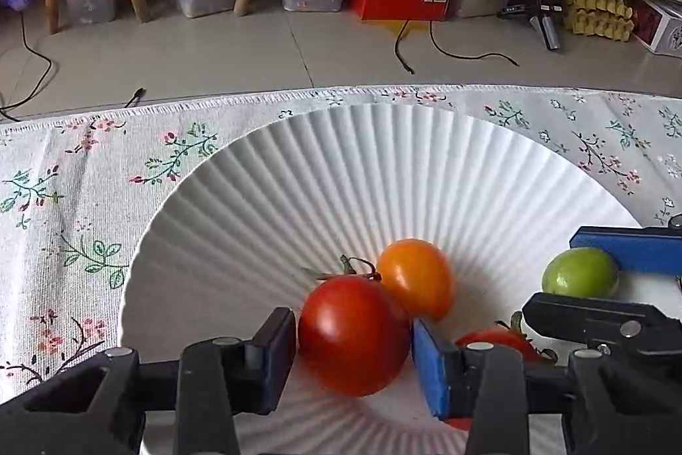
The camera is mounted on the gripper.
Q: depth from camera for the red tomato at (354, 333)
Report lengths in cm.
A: 14.4 cm
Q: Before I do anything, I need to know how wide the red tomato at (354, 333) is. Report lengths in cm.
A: 3.4 cm
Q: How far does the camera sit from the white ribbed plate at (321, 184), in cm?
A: 20.5 cm
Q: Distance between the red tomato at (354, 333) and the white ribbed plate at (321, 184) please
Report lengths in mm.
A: 79 mm
